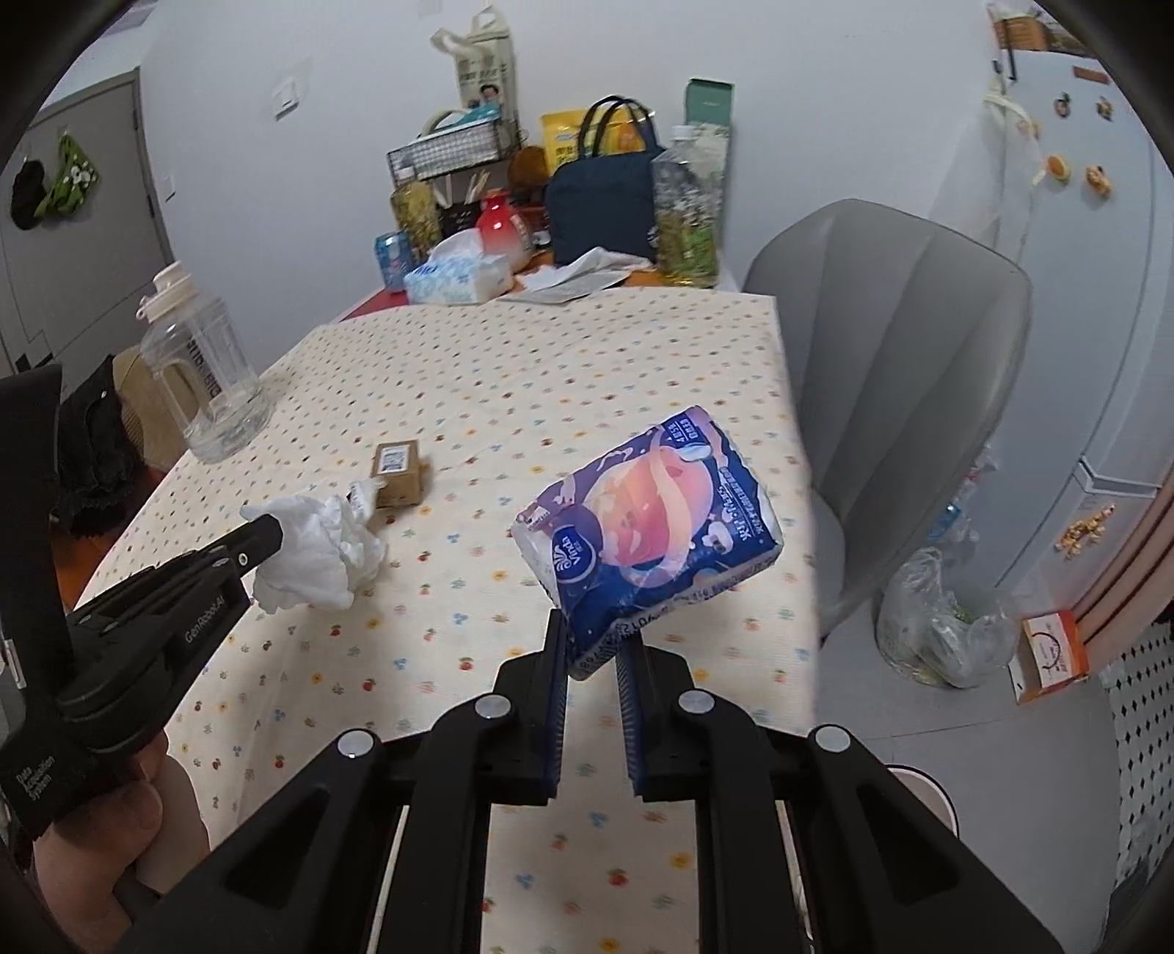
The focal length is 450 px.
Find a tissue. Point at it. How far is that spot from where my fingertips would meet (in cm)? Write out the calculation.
Where the fingertips would meet: pixel (590, 627), depth ≈ 12.9 cm
Tissue: pixel (666, 521), depth ≈ 10.2 cm
Ahead = object depth - fingertip depth = 10.2 - 12.9 = -2.7 cm
Right of the fingertips ≈ 1.7 cm
Down from the fingertips ≈ -3.2 cm
Distance = sqrt(ahead^2 + right^2 + down^2) = sqrt((-2.7)^2 + 1.7^2 + (-3.2)^2) = 4.5 cm
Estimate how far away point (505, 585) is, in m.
0.244
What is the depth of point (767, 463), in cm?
29.4
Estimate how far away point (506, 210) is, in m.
0.607
